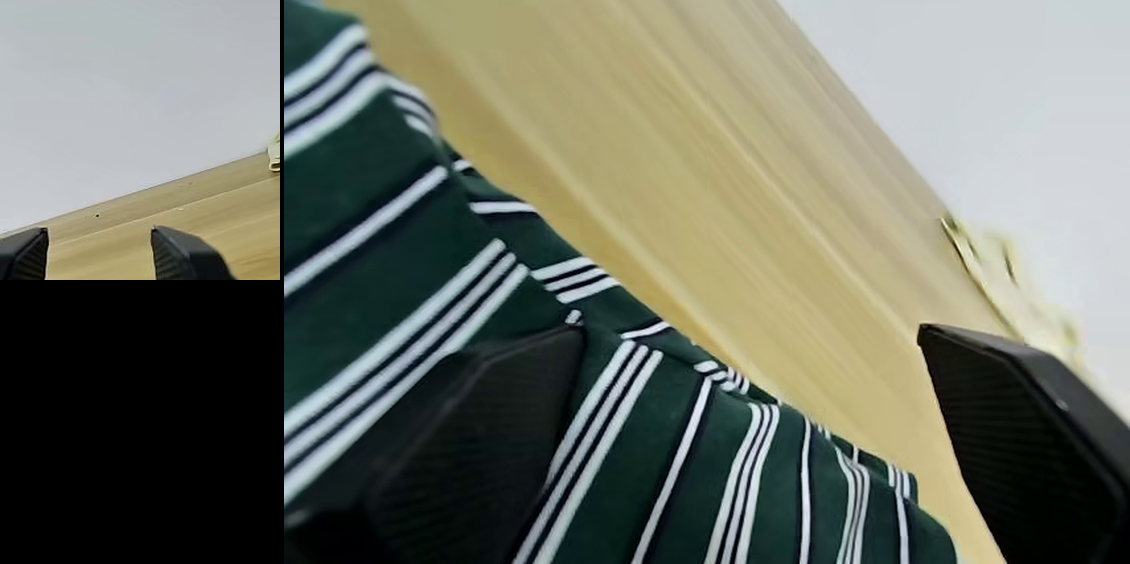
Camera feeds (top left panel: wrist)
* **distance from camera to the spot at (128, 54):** 0.625 metres.
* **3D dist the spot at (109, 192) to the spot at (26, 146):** 0.183 metres.
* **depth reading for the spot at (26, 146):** 0.605 metres.
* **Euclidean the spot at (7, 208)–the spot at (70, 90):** 0.253 metres.
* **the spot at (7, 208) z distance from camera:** 0.609 metres.
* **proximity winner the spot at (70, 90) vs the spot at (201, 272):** The spot at (201, 272).
